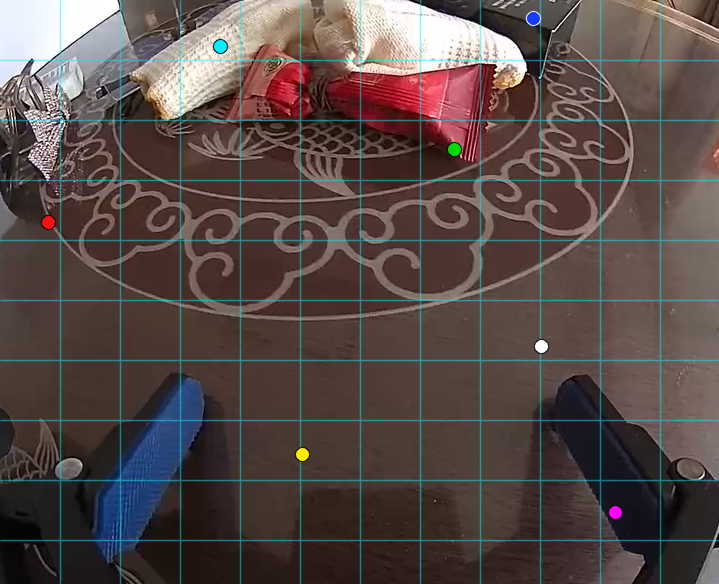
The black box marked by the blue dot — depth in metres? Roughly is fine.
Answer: Approx. 0.18m
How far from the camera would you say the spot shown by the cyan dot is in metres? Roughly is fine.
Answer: Approx. 0.17m
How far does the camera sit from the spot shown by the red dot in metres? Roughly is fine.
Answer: Approx. 0.16m
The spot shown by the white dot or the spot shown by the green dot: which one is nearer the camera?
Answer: The spot shown by the white dot
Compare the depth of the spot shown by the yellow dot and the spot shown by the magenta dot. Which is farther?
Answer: The spot shown by the yellow dot
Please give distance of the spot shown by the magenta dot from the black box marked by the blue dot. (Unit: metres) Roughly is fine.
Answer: Approx. 0.23m
